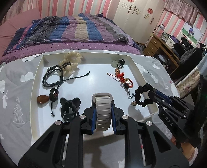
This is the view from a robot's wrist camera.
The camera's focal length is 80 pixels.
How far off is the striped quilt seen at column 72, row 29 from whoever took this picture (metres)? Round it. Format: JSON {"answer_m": 0.84}
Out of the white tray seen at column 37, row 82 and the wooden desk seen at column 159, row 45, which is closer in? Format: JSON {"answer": "white tray"}
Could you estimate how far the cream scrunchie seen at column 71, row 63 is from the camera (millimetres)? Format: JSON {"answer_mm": 207}
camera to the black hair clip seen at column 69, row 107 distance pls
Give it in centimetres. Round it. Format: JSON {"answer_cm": 15}
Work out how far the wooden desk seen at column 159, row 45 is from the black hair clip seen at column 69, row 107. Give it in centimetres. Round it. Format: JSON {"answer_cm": 231}
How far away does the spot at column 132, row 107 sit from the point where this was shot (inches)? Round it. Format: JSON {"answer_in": 8}
